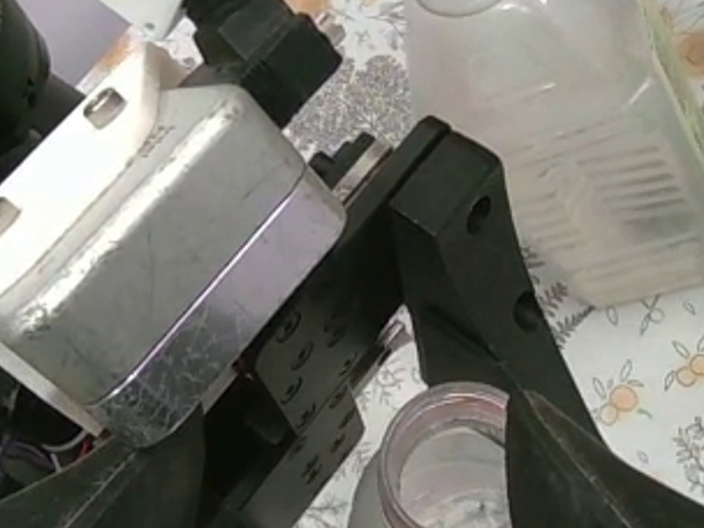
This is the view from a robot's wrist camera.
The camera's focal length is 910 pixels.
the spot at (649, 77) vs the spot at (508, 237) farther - The spot at (649, 77).
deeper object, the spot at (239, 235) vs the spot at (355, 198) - The spot at (355, 198).
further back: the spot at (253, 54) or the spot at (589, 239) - The spot at (589, 239).
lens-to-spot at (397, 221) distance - 174 mm.
